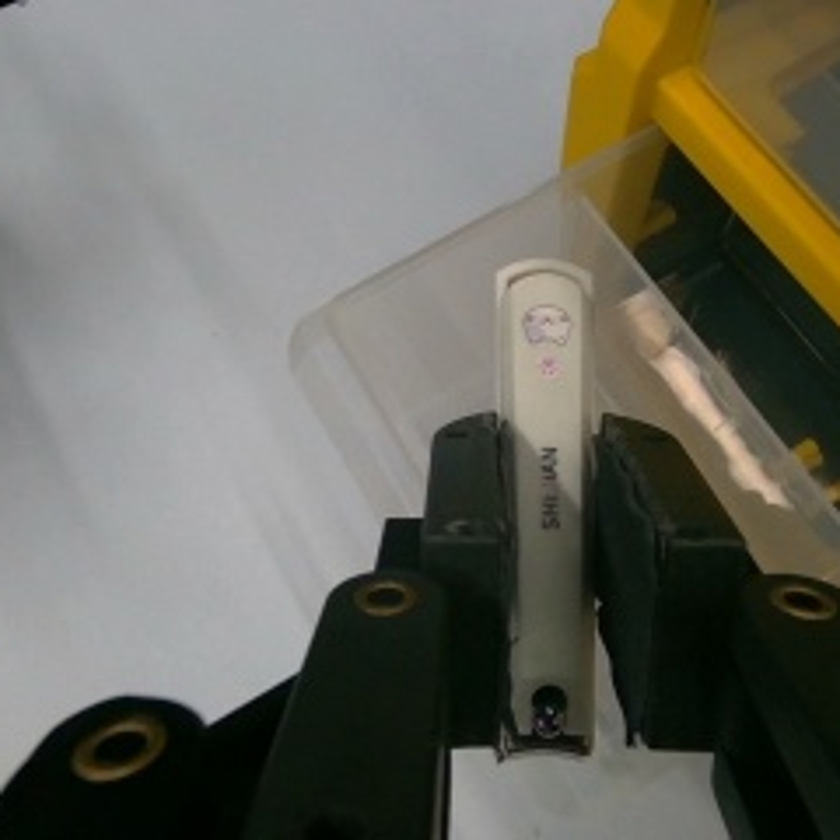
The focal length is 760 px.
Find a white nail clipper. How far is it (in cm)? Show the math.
Location: (540, 285)
Edge pixels: (543, 260), (548, 750)
Apparent size = sqrt((548 - 543)^2 + (750 - 260)^2) = 490 px
Physical size ≈ 5.9 cm
Depth = focal length * physical size / apparent size = 760 * 5.9 / 490 = 9.2 cm
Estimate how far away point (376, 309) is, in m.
0.179
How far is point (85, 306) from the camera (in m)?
0.291
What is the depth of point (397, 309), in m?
0.180
